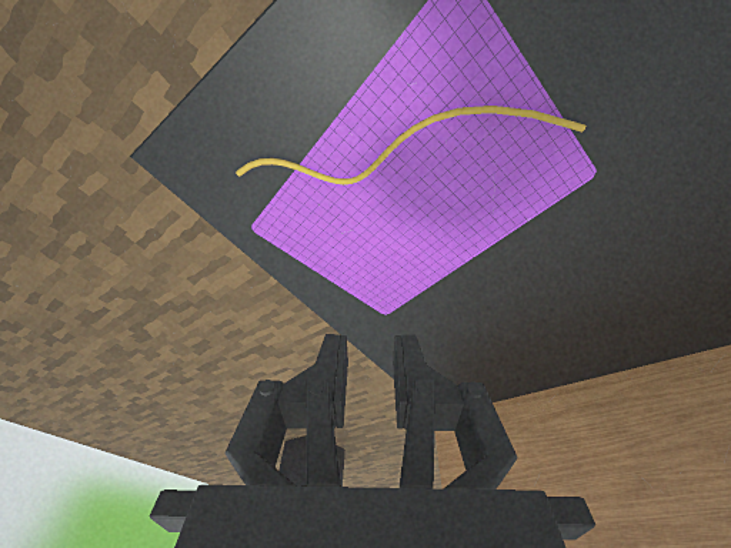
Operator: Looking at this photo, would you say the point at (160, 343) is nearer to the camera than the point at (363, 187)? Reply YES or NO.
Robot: NO
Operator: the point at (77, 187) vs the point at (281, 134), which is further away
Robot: the point at (77, 187)
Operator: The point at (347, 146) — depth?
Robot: 345 millimetres
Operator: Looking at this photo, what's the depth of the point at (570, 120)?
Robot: 321 millimetres
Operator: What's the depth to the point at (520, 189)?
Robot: 372 millimetres
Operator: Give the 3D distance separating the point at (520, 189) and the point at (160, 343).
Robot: 2298 millimetres
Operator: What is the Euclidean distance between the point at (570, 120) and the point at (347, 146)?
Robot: 232 millimetres
